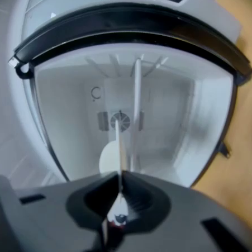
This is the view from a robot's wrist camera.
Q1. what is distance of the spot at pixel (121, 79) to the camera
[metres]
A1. Approximately 0.286 m

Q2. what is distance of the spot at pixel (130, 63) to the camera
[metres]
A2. Approximately 0.139 m

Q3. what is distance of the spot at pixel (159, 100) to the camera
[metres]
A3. Approximately 0.313 m

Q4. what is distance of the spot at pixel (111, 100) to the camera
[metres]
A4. Approximately 0.316 m

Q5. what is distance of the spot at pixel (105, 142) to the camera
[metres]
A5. Approximately 0.385 m

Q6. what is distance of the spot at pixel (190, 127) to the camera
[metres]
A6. Approximately 0.260 m

